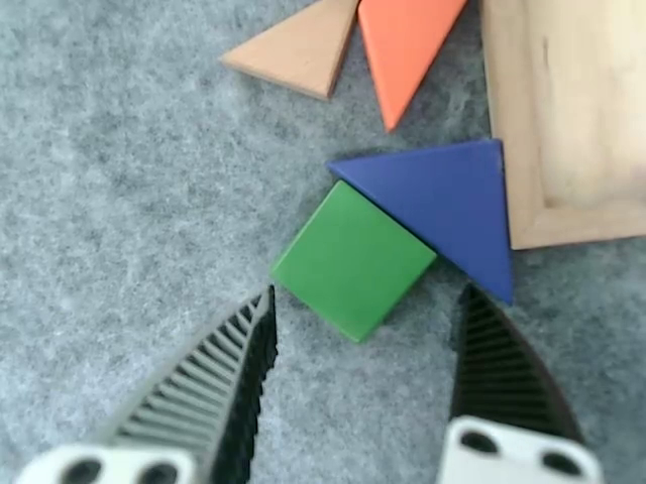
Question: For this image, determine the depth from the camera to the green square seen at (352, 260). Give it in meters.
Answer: 0.133 m

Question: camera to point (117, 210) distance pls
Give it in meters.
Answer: 0.149 m

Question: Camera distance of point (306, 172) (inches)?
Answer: 5.6 in

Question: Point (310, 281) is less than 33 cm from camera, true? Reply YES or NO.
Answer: YES

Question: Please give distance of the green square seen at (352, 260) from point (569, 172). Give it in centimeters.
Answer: 6.8 cm

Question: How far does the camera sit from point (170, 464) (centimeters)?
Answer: 7.0 cm

